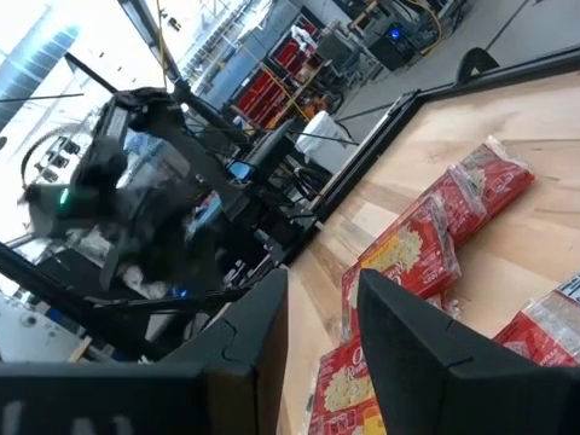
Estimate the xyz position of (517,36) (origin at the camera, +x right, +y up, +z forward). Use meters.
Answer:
(1.643, 1.304, 2.806)

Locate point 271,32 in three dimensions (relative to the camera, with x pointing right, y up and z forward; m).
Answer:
(-0.229, 2.261, 4.723)

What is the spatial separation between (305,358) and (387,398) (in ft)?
1.52

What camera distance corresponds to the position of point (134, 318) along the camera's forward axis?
39.38 inches

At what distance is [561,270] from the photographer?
301 mm

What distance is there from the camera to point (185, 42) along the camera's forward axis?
4.54 meters

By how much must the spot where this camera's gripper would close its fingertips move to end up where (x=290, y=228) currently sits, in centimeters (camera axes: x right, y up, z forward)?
(-0.8, -0.7, 76.8)

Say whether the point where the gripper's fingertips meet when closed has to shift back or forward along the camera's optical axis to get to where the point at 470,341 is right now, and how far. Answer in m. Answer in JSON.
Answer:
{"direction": "back", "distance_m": 0.045}

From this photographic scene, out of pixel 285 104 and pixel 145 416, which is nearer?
pixel 145 416

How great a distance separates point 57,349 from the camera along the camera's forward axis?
151.85 inches

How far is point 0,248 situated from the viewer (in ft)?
2.77

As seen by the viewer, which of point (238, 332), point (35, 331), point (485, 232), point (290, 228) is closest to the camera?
point (238, 332)

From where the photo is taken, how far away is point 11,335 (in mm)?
3692

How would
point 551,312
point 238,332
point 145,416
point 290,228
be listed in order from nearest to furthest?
point 145,416 → point 238,332 → point 551,312 → point 290,228

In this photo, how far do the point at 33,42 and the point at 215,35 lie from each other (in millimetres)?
1905

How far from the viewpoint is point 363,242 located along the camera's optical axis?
64.4 centimetres

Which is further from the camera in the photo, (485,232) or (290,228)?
(290,228)

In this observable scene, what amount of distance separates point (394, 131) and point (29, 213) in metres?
0.73

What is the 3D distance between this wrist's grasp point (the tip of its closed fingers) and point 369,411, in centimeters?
25.0

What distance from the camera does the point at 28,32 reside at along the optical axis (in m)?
3.81

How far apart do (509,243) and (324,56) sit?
16.082ft

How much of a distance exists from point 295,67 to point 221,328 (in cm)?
511.5

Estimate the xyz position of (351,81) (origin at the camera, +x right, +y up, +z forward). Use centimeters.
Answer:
(77.7, 173.4, 496.6)

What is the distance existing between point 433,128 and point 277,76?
4373 mm

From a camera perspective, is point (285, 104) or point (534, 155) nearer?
point (534, 155)

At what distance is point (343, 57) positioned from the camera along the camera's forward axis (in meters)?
4.83

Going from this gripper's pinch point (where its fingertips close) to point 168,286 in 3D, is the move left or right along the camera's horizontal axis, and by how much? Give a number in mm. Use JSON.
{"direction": "left", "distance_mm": 158}
